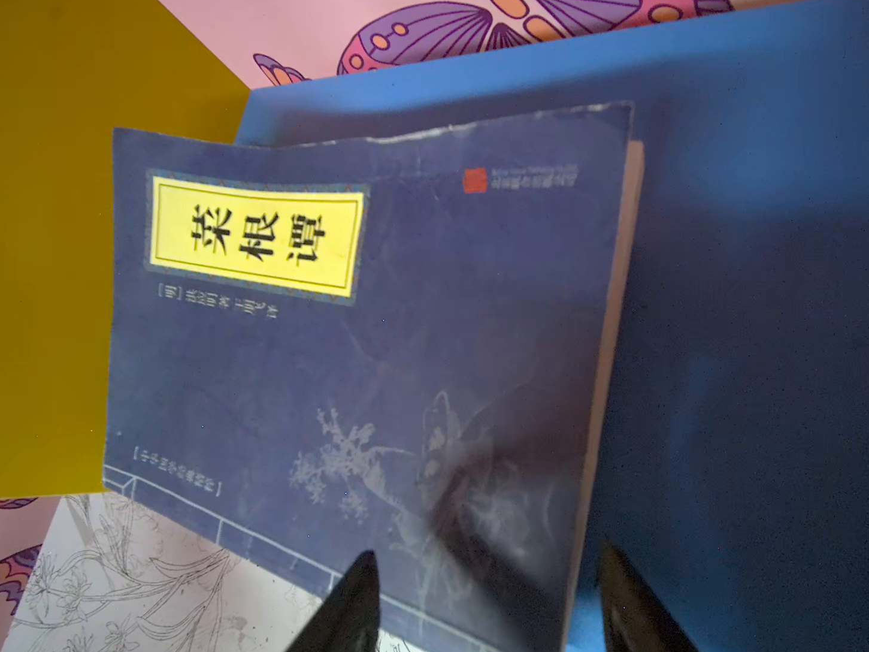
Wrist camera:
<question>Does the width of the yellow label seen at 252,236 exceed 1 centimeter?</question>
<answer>yep</answer>
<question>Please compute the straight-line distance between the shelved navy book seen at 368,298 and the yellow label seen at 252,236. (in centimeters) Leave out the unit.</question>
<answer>6.0</answer>
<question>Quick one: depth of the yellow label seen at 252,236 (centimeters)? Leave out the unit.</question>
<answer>15.8</answer>
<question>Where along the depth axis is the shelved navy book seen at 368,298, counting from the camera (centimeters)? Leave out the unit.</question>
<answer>13.8</answer>
